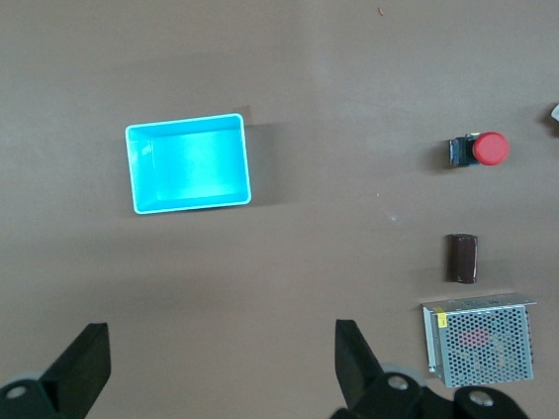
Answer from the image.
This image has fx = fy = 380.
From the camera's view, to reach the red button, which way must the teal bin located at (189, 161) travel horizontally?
right

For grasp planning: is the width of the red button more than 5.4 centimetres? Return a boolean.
False

